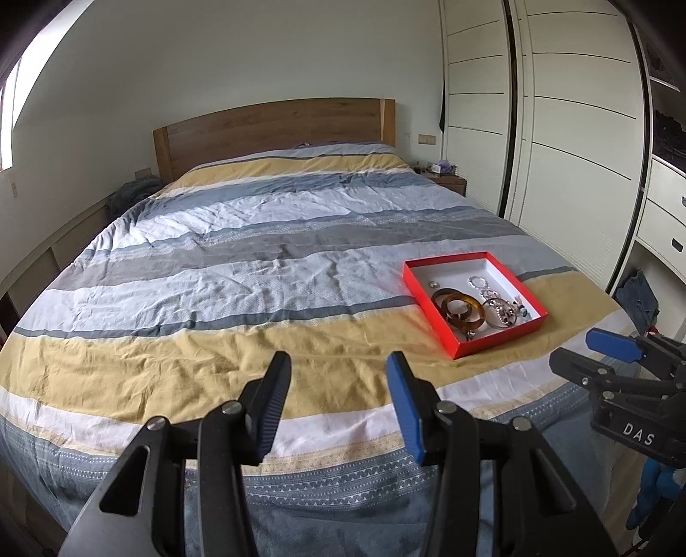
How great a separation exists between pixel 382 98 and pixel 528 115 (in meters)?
1.079

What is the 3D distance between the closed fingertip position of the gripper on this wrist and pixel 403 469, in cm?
18.0

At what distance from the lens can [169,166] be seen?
1539 mm

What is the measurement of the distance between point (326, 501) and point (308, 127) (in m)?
2.004

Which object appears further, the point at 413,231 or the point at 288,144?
the point at 288,144

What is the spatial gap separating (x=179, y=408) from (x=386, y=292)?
37.1 centimetres

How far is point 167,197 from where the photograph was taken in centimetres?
119.6

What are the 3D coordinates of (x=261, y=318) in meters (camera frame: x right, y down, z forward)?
(-0.124, 0.048, 0.407)

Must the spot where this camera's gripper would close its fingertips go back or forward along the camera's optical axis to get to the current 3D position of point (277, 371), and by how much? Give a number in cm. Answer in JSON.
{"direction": "back", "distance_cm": 3.1}

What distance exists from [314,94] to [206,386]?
199.5cm

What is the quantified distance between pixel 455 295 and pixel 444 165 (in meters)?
1.828

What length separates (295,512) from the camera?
0.175m

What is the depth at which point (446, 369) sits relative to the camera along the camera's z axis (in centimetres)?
31.4

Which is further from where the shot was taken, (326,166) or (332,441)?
(326,166)

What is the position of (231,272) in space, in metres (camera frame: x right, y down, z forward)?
(-0.226, -0.034, 0.520)

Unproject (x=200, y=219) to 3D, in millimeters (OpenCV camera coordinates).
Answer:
(-495, -248, 827)

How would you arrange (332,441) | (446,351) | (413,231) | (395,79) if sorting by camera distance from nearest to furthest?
(332,441)
(446,351)
(413,231)
(395,79)

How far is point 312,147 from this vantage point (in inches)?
61.80

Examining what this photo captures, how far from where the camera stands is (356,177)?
49.66 inches

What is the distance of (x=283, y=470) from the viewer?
0.208 metres

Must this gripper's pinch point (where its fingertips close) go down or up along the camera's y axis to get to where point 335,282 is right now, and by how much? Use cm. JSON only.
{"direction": "up", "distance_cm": 4.6}

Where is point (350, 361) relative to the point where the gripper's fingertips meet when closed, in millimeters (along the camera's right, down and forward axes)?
(15, 60, 202)

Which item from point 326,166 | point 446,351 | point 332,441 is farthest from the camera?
point 326,166

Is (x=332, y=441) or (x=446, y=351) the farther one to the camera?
(x=446, y=351)

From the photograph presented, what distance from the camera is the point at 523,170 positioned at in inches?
47.01

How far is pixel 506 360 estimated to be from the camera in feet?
1.032

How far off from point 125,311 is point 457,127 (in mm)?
2311
